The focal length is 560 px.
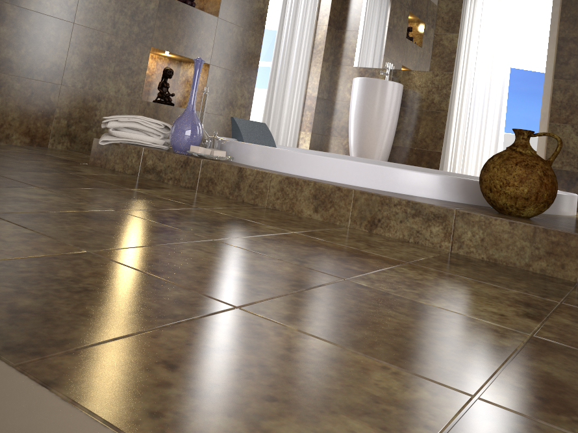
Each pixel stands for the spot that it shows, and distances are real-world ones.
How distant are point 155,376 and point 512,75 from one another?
66.7 ft

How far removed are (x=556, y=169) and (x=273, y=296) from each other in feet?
13.5

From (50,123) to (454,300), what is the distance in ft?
8.70

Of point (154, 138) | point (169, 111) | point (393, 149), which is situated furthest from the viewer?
point (393, 149)

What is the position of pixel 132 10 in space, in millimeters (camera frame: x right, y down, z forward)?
(-984, -1263, 3337)

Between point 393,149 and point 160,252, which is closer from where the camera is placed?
point 160,252

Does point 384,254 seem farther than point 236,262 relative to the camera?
Yes

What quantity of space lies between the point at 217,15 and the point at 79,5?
3.90 ft

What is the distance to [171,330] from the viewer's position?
0.72 metres

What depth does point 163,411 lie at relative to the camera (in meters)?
0.54

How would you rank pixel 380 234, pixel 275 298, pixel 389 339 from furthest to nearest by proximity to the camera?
pixel 380 234, pixel 275 298, pixel 389 339

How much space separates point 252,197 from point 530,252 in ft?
3.10

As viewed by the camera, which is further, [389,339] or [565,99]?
[565,99]

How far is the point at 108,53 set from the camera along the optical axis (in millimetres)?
3279

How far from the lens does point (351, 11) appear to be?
5.34 meters

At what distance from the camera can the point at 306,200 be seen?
196cm

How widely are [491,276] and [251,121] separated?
218cm

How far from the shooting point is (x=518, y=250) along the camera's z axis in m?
1.59

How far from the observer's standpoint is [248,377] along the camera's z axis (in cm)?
63

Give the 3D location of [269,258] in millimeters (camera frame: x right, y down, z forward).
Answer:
(-39, 82, 1209)

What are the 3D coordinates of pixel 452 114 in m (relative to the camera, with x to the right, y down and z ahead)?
(1.42, -0.87, 4.80)

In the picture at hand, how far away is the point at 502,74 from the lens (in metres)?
4.57

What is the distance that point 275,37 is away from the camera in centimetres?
550
